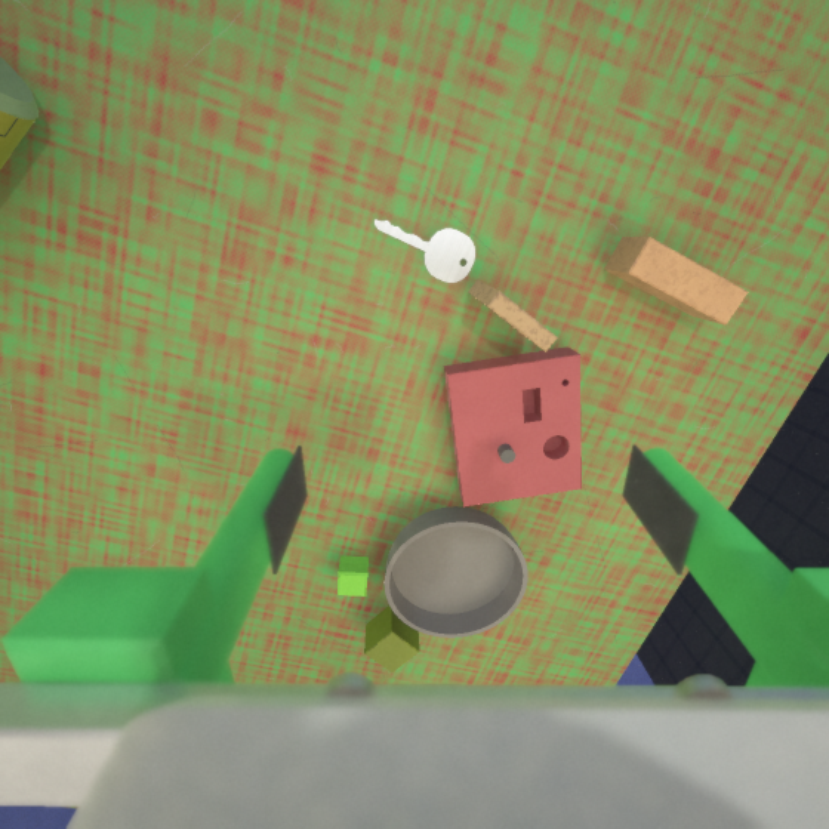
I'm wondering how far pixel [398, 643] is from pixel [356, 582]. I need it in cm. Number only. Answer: 5.3
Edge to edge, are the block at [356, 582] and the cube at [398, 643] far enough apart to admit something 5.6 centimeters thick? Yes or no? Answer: no
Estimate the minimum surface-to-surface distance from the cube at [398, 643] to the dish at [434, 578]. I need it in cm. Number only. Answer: 0.8
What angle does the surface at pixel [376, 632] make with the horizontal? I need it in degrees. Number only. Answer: 89
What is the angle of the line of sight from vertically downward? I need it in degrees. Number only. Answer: 21
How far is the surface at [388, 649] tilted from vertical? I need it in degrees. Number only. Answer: 90
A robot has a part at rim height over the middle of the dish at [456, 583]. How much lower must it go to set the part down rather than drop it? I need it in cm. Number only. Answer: 1.7
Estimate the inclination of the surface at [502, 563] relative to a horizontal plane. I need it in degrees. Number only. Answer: 0
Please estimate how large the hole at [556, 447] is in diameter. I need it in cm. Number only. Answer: 1.5
